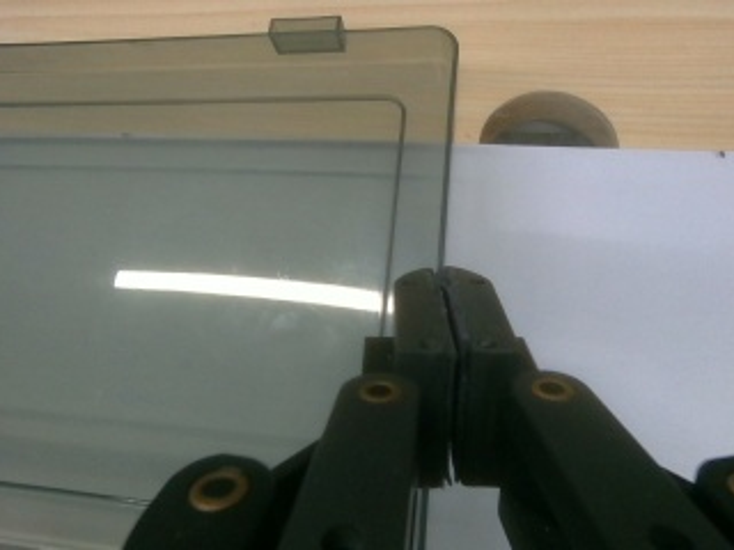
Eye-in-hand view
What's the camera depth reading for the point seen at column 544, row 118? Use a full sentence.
The estimated depth of the point seen at column 544, row 118 from the camera is 18.5 centimeters.

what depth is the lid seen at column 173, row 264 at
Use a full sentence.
In this image, the depth of the lid seen at column 173, row 264 is roughly 17.0 centimeters.

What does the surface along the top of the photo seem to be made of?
It seems to be made of light-coloured wood.

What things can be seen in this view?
Gripper, clear tinted panel, white surface, light wood, round brown object

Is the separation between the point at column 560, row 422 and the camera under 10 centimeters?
Yes

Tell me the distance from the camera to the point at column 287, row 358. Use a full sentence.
The point at column 287, row 358 is at a depth of 14.4 centimeters.

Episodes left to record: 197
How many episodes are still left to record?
There are 197 episodes left to record.

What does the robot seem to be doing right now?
It seems to be reaching its closed gripper towards the edge of a see-through cover, perhaps to move it.

